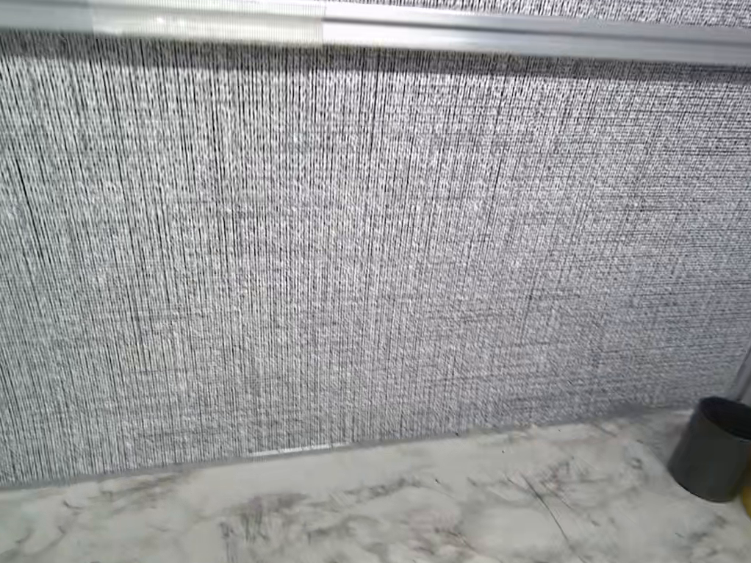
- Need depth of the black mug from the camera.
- Maybe 57.2 centimetres.
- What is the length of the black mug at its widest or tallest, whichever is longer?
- Estimated 12.5 centimetres.
